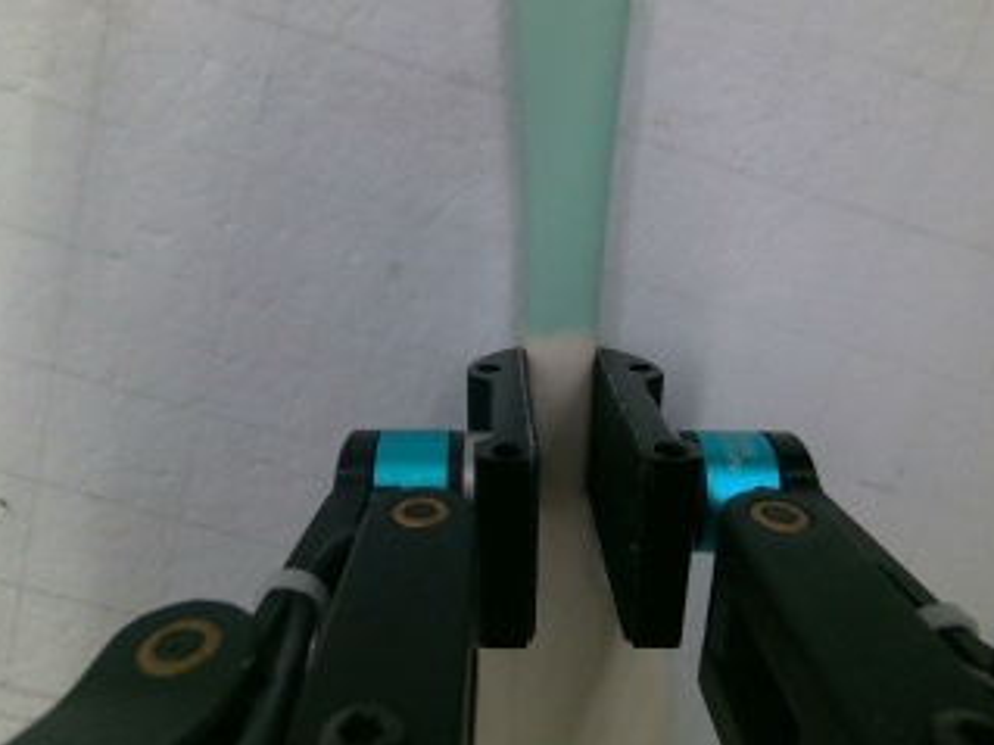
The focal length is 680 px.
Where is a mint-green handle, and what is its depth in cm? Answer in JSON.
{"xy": [559, 104], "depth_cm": 8.8}
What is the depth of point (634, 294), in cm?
10.2
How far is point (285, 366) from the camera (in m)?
0.107
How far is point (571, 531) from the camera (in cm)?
9.7
